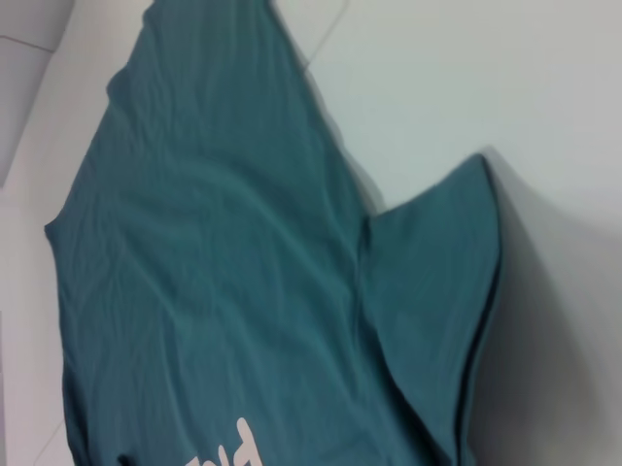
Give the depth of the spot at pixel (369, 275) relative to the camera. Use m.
Around 0.331 metres.
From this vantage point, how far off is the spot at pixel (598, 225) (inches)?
About 9.4 inches.
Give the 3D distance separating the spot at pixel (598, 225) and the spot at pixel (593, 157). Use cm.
roughly 2.8 centimetres
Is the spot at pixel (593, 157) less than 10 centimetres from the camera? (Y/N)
N.
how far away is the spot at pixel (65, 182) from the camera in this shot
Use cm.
84.3 centimetres or so.
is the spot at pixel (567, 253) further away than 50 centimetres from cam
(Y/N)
N.
